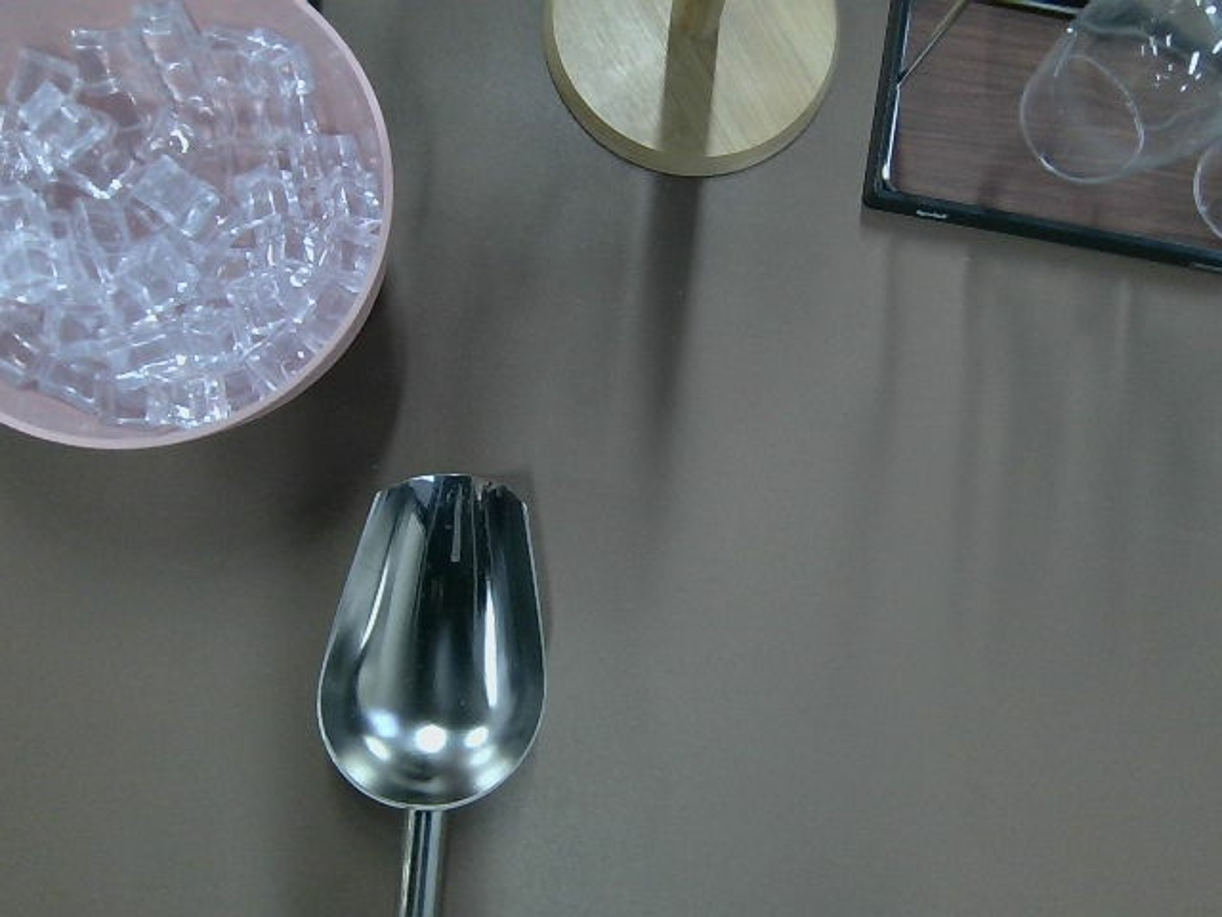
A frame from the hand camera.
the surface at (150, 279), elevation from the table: 2.3 in.
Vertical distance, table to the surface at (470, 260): 0.0 in.
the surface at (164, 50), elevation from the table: 2.4 in.
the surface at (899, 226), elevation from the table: 0.0 in.
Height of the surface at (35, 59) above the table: 2.7 in.
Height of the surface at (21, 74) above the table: 2.7 in.
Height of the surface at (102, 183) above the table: 2.1 in.
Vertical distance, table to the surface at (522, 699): 1.3 in.
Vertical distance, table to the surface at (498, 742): 1.5 in.
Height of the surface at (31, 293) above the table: 2.8 in.
